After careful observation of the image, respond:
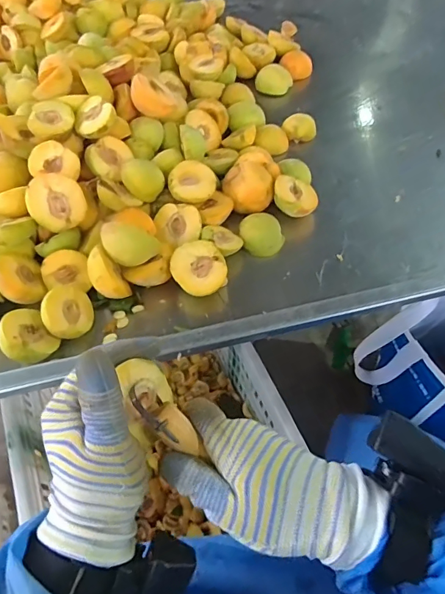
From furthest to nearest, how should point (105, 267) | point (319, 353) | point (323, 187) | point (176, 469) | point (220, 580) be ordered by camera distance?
1. point (319, 353)
2. point (323, 187)
3. point (105, 267)
4. point (220, 580)
5. point (176, 469)

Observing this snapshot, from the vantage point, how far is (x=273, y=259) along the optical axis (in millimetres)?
561

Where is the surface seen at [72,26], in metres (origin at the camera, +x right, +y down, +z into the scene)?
(-0.279, -0.504, 0.796)

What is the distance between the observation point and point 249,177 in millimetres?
568

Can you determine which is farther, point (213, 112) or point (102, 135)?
point (213, 112)

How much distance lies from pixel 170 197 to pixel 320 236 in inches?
8.31

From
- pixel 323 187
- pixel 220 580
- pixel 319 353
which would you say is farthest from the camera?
pixel 319 353

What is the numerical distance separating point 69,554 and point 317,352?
71.1 cm

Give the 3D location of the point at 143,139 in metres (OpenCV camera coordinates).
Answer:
(-0.113, -0.226, 0.612)

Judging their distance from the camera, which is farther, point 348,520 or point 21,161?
point 21,161

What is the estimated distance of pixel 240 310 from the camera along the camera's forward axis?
0.561m

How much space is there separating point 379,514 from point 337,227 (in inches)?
15.52

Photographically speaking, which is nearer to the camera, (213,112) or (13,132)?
(13,132)

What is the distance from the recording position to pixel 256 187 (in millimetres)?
571

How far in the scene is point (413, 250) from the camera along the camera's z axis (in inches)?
22.23

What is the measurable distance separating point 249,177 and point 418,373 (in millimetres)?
343

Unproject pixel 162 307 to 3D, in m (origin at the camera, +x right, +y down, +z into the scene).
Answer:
(-0.074, 0.013, 0.525)

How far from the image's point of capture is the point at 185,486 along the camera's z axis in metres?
0.281

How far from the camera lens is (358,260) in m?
0.556

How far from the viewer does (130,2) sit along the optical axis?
0.868 metres

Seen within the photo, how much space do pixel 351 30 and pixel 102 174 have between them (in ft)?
2.183

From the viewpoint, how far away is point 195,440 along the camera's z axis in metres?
0.295

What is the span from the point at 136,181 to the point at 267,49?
42.6 centimetres
